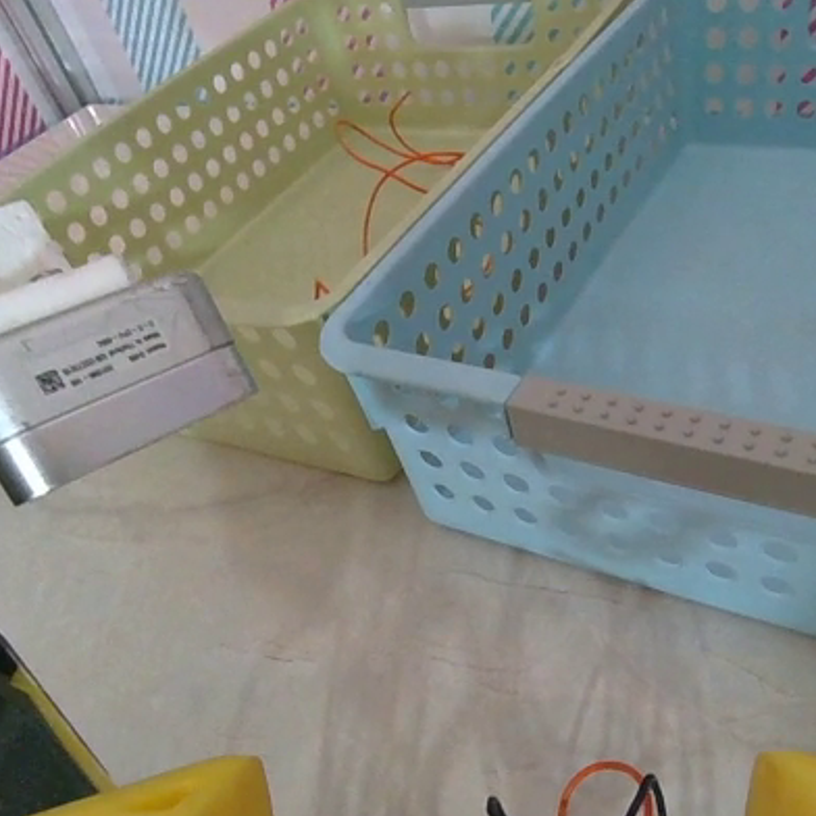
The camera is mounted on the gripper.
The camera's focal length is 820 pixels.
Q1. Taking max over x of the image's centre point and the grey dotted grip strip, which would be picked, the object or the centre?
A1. the object

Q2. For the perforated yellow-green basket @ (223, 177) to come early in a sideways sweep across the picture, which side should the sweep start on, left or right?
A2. left

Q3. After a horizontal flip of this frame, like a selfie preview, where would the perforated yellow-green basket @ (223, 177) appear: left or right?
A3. right

